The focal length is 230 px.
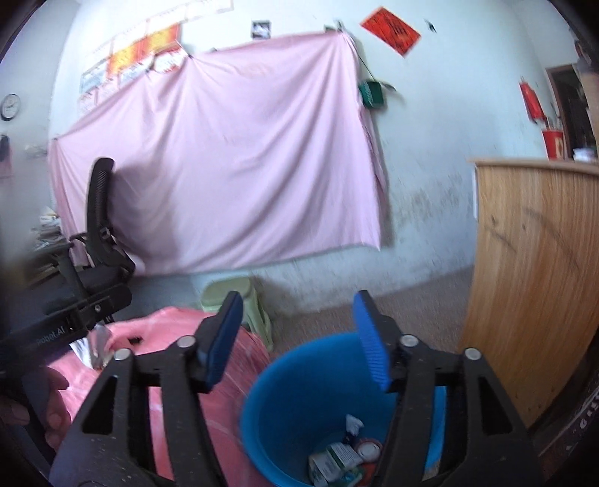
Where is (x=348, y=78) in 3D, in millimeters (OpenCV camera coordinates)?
(248, -755, 872)

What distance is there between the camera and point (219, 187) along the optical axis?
99.6cm

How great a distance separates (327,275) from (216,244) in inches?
22.79

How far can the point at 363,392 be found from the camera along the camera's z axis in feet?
1.125

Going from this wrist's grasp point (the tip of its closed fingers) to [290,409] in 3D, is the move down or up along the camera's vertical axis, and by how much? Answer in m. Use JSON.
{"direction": "down", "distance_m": 0.228}

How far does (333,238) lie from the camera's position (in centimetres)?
110.1

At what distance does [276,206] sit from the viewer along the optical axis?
3.374 feet

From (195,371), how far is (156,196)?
1.155 metres

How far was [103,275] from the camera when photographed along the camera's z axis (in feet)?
2.458

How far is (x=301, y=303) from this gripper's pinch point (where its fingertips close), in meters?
1.118

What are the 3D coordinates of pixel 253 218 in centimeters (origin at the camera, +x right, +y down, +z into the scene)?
(-19.0, -9.2, 102.5)

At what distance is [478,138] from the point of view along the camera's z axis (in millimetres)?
1044

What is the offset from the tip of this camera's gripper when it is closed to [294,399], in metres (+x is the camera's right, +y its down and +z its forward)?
(-0.003, 0.216, 0.166)

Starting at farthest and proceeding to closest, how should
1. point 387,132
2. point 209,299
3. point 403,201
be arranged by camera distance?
point 403,201 → point 387,132 → point 209,299

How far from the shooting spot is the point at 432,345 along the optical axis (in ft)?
2.501

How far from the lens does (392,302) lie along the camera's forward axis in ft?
3.722

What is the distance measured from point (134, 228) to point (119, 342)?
911mm

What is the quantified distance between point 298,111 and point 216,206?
581mm

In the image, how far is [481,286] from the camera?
1.382 ft

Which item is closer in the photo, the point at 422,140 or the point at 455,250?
the point at 422,140

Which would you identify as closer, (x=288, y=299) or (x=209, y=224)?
(x=209, y=224)

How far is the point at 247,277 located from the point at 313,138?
0.707 meters

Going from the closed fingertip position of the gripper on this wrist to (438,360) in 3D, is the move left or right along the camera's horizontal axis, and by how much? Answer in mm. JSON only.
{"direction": "right", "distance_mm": 52}

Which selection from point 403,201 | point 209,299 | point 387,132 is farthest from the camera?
point 403,201

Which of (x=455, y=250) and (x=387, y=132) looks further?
(x=455, y=250)

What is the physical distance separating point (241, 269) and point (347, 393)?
0.873 metres

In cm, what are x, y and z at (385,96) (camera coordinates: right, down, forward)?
(47.3, -74.6, 97.3)
